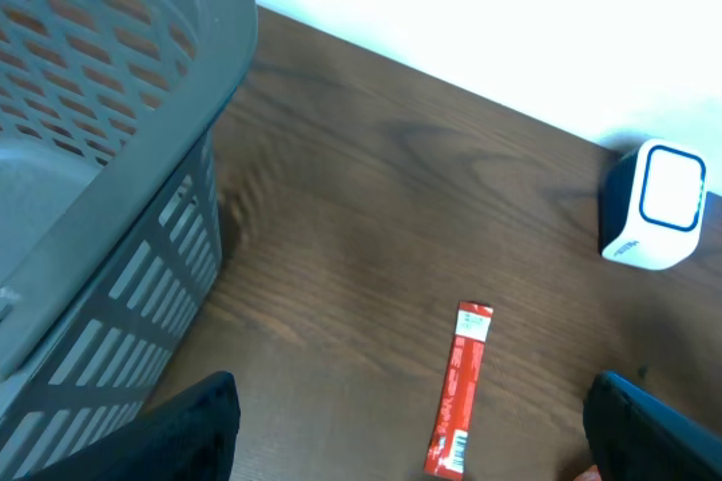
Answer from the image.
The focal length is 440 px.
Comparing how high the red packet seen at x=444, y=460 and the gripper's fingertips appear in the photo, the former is lower.
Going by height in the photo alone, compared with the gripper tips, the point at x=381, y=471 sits lower.
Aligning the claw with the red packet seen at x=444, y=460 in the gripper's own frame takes 3 cm right and 27 cm down.
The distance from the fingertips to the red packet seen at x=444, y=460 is 32 cm.
